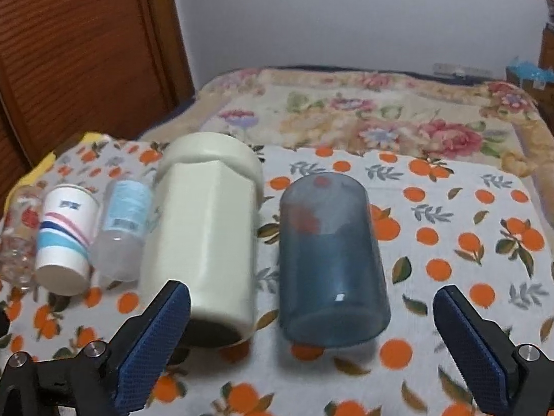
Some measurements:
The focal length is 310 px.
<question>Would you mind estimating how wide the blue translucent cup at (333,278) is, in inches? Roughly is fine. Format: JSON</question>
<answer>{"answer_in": 2}</answer>
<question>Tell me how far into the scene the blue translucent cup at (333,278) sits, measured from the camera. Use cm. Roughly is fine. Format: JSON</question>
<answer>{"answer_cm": 16}</answer>
